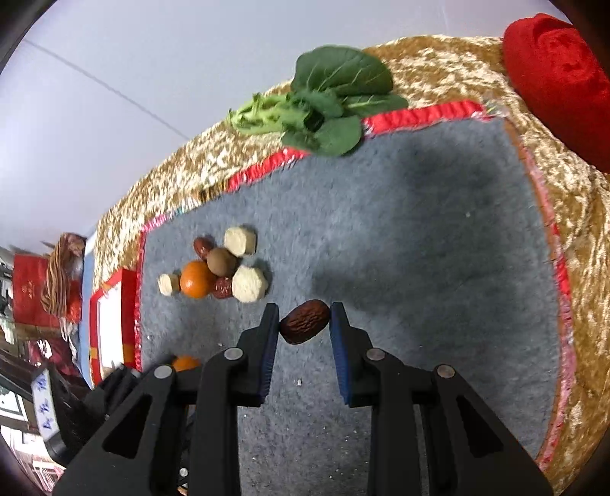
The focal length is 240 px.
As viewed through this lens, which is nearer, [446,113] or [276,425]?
[446,113]

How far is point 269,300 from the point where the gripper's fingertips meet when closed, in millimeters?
53

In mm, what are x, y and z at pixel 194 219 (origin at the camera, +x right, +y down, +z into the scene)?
(-115, -33, 230)

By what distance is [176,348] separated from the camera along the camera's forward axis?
212mm

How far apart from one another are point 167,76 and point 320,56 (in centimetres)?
20.5

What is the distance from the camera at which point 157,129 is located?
271mm

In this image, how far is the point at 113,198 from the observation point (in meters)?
0.40

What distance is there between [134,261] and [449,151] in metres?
0.41

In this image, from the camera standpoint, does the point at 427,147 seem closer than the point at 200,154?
Yes

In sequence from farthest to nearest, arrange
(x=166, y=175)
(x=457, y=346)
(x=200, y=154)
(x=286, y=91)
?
(x=166, y=175)
(x=200, y=154)
(x=286, y=91)
(x=457, y=346)

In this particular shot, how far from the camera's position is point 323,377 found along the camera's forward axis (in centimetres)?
14.1

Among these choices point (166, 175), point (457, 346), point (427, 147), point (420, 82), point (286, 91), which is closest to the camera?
point (457, 346)

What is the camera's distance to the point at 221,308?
0.644 feet

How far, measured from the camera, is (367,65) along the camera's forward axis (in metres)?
0.12

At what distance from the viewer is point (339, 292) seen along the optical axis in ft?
0.49

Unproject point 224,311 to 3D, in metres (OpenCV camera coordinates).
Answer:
(-0.069, 0.052, 0.194)

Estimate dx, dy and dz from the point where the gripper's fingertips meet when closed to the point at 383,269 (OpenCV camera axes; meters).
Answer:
(0.049, -0.025, 0.009)

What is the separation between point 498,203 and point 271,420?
216mm

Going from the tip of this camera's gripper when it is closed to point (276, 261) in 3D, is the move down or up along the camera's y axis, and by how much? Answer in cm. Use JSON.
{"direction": "up", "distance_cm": 2.9}

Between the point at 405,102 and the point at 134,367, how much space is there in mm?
423

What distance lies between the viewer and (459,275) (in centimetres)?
11.5

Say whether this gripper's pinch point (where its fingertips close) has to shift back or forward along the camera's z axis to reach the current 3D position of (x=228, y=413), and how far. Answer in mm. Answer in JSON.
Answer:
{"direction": "back", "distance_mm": 78}

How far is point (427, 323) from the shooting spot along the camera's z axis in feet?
0.39

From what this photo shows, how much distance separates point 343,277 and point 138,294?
27.4 centimetres

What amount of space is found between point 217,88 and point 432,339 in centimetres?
33.4

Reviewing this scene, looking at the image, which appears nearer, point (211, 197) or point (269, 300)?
point (269, 300)

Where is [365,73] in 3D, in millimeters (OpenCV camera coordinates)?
(43, -124, 125)
